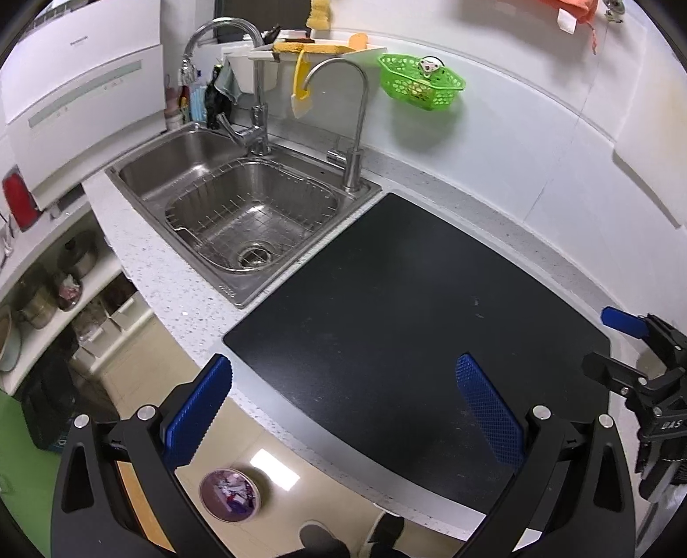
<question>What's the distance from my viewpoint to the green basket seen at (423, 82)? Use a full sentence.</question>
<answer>The green basket seen at (423, 82) is at a depth of 32.5 centimetres.</answer>
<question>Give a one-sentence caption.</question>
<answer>A gripper with blue pads hovers over a kitchen counter with a black mat beside a double sink.</answer>
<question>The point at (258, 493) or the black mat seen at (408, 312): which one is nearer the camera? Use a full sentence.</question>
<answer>Of the point at (258, 493) and the black mat seen at (408, 312), nearest the camera position is the black mat seen at (408, 312).</answer>
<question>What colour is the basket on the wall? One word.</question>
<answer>Green</answer>
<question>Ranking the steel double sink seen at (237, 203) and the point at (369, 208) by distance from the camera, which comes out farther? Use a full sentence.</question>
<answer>From the camera's viewpoint, the farther of the steel double sink seen at (237, 203) and the point at (369, 208) is the steel double sink seen at (237, 203).</answer>
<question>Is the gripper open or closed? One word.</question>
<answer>Open</answer>
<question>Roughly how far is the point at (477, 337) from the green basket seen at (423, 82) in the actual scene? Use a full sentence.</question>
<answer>The 3D distance between the point at (477, 337) and the green basket seen at (423, 82) comes to 40.0 centimetres.</answer>
